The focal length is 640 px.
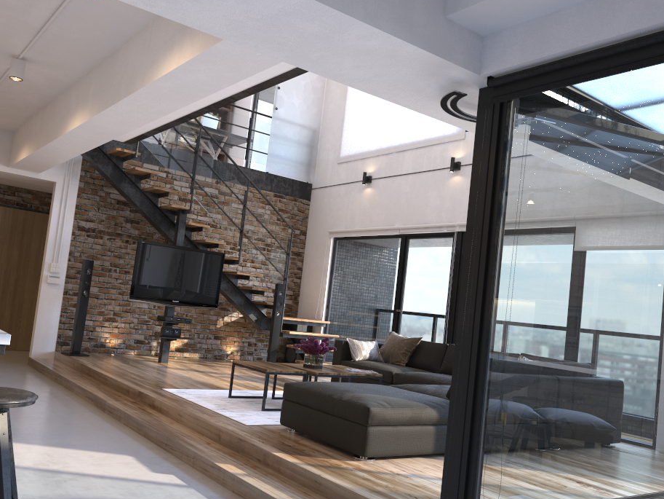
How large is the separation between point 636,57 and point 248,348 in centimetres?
819

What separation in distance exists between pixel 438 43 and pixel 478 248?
93 cm

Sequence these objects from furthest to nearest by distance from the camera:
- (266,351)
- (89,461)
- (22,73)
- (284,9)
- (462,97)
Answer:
1. (266,351)
2. (22,73)
3. (89,461)
4. (462,97)
5. (284,9)

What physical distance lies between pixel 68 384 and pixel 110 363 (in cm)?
100

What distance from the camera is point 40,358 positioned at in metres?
8.10

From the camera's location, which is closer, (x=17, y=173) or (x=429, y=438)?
(x=429, y=438)

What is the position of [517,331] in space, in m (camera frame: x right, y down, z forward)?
(0.81, 0.36, 2.81)

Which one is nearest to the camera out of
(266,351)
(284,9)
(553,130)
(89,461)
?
(284,9)

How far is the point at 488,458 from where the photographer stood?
111 inches

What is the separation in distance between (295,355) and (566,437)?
768 cm

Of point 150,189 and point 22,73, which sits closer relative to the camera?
point 22,73

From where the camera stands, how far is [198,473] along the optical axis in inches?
159

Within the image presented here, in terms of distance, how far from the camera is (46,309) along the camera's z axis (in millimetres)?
8198

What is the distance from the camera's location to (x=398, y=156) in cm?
904

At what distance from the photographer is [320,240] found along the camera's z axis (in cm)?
1027

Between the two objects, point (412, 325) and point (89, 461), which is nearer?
point (89, 461)

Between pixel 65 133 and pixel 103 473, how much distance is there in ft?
10.7

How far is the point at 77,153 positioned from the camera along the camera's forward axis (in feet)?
21.7

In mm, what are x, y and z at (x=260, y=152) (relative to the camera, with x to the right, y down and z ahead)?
(-1136, -1525, 10191)

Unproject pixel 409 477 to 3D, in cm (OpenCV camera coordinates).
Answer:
(45, 132, 373)

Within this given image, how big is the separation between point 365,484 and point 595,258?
1.76 metres

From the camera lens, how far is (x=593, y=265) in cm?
257

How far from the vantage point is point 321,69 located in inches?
123
